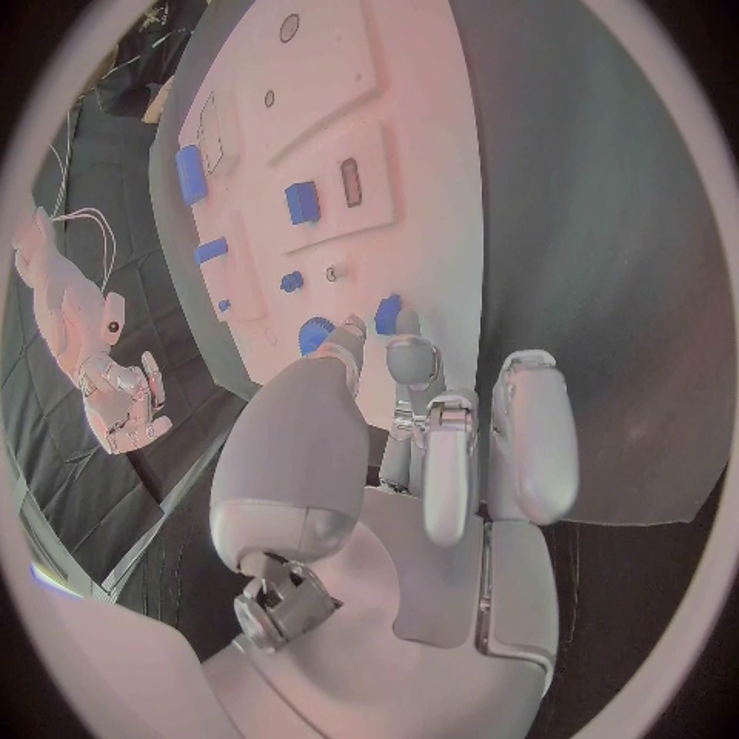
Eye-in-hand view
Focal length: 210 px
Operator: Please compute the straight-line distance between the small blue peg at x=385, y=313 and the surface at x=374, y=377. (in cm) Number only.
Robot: 7.1
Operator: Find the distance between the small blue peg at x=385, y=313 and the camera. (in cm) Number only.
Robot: 13.2
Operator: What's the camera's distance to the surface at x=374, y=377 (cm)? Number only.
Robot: 19.4
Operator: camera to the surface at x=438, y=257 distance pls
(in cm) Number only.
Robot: 11.7
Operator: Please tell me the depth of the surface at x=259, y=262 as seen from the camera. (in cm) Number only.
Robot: 19.7
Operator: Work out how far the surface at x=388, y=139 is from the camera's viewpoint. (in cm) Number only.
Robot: 9.3
